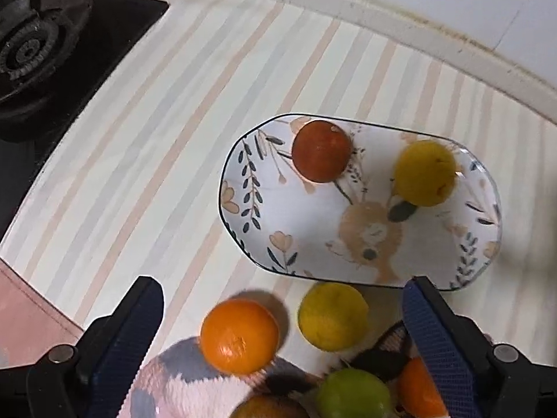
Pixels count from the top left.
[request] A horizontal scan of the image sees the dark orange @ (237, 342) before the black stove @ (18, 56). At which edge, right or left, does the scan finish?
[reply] left
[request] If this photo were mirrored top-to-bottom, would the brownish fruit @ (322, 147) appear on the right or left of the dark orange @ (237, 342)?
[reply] right
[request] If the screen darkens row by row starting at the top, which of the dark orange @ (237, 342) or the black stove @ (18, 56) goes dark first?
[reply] the black stove
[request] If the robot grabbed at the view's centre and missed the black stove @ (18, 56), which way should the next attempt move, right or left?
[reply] left
